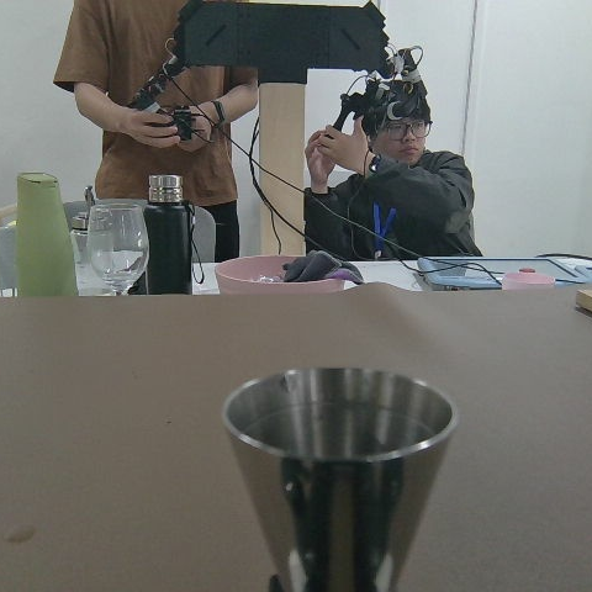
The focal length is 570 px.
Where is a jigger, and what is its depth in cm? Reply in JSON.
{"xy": [337, 447], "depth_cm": 14.0}
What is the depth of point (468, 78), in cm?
255.0
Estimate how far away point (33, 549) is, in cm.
25.1
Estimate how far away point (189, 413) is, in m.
0.379
